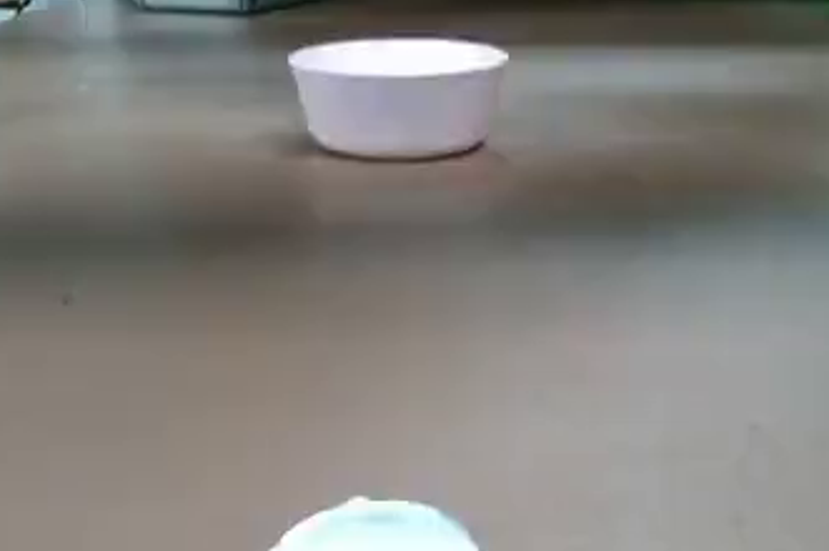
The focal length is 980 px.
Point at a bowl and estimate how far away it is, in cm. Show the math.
Position in the image: (389, 98)
Edge pixels: (301, 98), (497, 98)
Span in pixels = 497 - 301 = 196 px
Real span ~ 10.4 cm
Depth = focal length * real span / span in pixels = 980 * 10.4 / 196 = 52.0 cm
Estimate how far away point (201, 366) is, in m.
0.297
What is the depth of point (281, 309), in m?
0.337
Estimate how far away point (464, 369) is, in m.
0.294
